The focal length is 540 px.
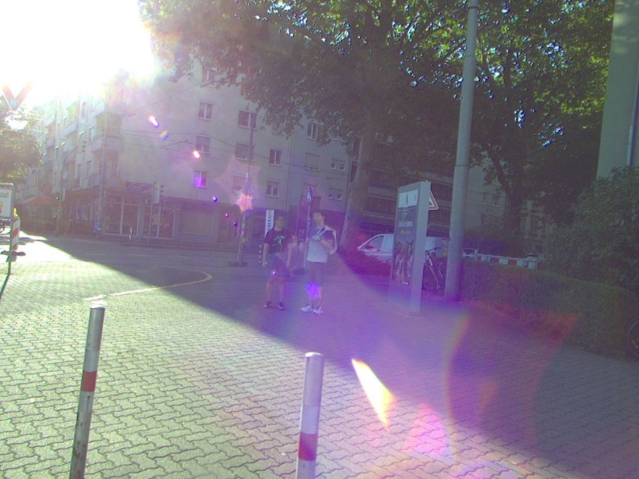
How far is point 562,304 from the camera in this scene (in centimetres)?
899

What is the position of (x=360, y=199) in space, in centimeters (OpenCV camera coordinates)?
(164, -159, 2302)

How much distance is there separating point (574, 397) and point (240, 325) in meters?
4.15

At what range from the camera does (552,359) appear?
7.61 meters

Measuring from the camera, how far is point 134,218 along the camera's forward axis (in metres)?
50.7

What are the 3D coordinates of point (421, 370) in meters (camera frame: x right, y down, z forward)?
(1.11, 1.40, 6.13)

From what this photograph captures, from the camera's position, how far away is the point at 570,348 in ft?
28.5

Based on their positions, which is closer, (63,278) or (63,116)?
(63,278)

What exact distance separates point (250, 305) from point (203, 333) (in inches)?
110

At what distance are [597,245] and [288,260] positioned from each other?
192 inches

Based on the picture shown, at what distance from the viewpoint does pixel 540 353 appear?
792cm

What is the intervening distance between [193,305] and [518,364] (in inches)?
204

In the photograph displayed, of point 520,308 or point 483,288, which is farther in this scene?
point 483,288

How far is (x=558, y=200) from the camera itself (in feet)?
67.6

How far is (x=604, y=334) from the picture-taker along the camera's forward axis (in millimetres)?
8139

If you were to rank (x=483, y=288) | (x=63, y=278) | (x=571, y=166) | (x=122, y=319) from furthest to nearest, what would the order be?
(x=571, y=166) > (x=483, y=288) > (x=63, y=278) > (x=122, y=319)

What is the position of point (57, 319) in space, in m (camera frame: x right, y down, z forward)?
(-3.46, 1.01, 6.74)

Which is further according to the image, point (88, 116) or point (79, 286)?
point (88, 116)

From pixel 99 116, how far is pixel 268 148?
48.0 ft

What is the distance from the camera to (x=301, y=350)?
255 inches

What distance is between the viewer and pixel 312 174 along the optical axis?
2035 inches

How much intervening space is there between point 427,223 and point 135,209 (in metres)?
44.9

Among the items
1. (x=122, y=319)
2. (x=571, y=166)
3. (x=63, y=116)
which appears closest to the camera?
(x=122, y=319)
